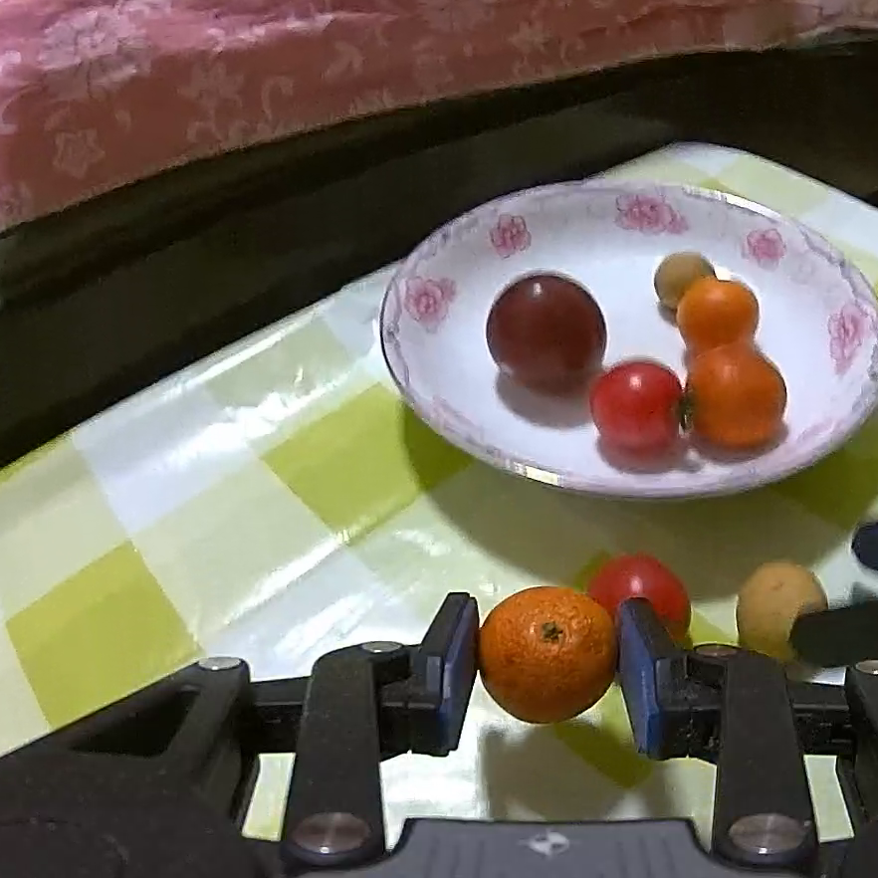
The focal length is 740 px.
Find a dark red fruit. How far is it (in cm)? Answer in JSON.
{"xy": [544, 322], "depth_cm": 24.2}
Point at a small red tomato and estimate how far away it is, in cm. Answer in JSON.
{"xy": [632, 573], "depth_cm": 18.8}
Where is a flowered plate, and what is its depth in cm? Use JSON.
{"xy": [604, 236], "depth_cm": 32.0}
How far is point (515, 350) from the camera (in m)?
0.24
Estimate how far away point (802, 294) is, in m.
0.28
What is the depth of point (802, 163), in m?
0.51
